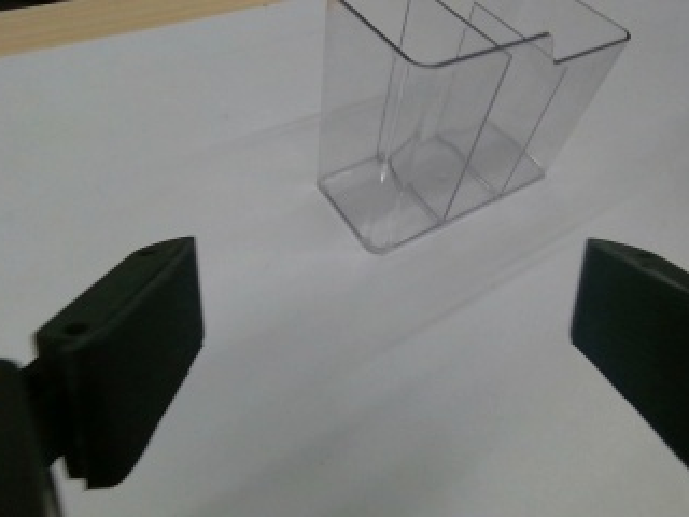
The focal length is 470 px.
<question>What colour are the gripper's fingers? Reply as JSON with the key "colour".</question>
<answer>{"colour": "black"}</answer>
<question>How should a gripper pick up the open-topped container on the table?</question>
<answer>Grip it gently by an upright wall, using light force so the thin plastic doesn't crack.</answer>
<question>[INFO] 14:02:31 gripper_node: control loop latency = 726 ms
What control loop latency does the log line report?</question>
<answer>The log line reports a control loop latency of 726 ms.</answer>
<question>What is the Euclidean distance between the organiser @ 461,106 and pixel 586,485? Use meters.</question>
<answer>0.150</answer>
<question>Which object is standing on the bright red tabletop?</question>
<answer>The tabletop is white, not red; a divided container stands on it.</answer>
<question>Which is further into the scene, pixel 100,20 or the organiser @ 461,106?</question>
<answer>pixel 100,20</answer>
